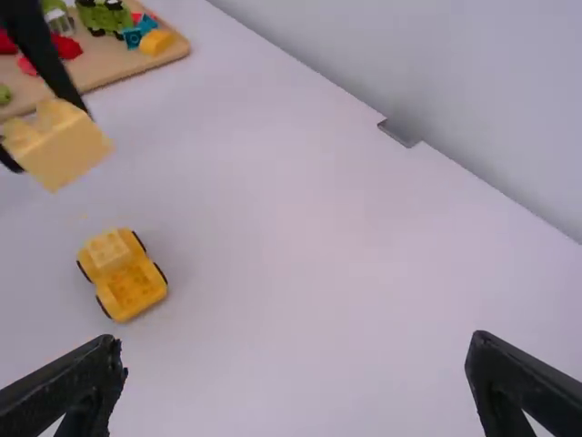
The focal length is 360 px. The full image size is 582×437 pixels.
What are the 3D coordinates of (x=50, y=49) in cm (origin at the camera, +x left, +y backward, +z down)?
(10.5, -15.3, -7.5)

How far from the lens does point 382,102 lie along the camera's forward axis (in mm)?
566

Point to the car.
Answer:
(124, 275)

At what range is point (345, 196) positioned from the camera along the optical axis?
44.5cm

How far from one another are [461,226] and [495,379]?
380 millimetres

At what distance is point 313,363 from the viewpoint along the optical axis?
1.059ft

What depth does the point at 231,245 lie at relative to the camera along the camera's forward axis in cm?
39.3

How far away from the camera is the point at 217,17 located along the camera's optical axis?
27.97 inches

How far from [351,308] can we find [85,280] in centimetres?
27.1

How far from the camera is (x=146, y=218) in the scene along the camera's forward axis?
41.0 centimetres

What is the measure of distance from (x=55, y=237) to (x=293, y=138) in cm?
31.5

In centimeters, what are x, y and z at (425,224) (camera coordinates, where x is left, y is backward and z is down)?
(-15.9, -42.5, 0.2)

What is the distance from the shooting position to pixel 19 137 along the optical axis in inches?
5.53

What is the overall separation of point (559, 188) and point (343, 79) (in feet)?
1.17

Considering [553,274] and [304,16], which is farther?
[304,16]

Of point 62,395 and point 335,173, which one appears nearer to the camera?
point 62,395

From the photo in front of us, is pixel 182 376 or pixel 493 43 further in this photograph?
pixel 493 43

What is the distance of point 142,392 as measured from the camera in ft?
0.99
